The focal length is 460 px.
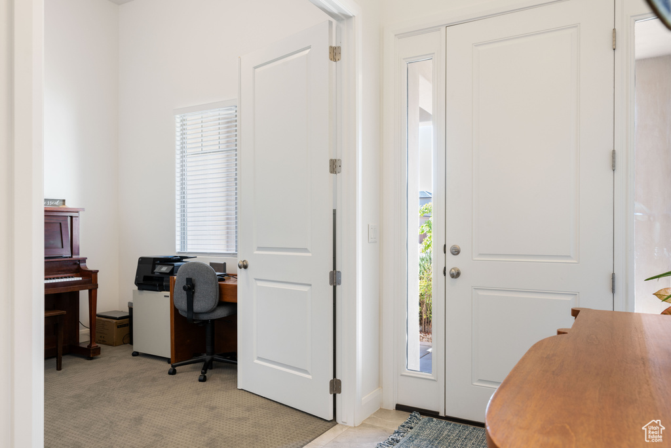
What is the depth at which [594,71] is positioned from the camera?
2.21 metres

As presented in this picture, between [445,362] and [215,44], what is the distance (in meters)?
3.29

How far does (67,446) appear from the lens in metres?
2.25

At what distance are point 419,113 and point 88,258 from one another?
3.59 m

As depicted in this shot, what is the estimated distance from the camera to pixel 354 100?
8.11 feet

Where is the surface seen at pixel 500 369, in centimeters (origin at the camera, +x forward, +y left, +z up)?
(241, -87, -77)

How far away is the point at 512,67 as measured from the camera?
2.39 metres

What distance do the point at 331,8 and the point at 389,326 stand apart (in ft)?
5.85

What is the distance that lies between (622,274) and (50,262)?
396 centimetres

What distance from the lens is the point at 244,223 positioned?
299 cm

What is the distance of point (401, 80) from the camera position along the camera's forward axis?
268 centimetres

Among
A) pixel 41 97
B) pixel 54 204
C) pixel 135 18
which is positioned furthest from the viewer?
pixel 135 18

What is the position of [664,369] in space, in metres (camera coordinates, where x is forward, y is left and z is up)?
(0.89, -0.64, -0.28)

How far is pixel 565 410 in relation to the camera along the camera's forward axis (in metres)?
0.68

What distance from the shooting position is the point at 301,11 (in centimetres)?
353

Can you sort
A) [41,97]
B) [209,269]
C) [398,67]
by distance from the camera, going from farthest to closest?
[209,269] > [398,67] > [41,97]

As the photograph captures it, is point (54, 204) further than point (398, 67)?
Yes

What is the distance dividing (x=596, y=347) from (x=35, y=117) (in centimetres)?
145

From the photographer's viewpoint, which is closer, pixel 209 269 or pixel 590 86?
pixel 590 86

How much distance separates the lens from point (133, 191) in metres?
4.66

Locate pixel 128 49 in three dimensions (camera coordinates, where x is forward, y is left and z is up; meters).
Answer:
(4.71, 2.13, 1.80)

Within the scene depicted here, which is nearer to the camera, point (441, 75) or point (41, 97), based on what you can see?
point (41, 97)

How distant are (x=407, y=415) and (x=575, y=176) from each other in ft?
5.17
